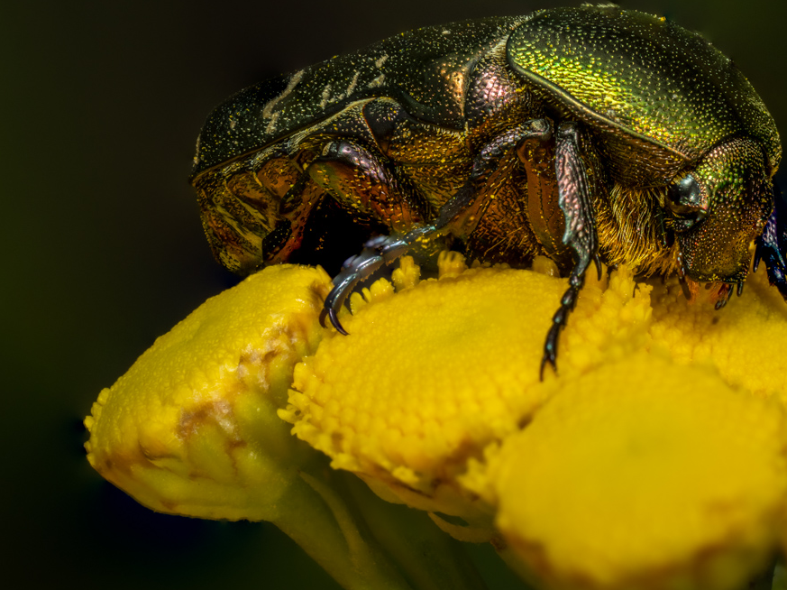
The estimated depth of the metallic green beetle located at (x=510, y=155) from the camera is 2.3 cm.
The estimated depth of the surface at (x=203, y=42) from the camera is 3.1 cm.
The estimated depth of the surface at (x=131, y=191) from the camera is 3.2 cm.
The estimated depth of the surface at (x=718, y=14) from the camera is 3.2 cm.
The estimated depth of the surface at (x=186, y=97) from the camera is 3.2 cm.
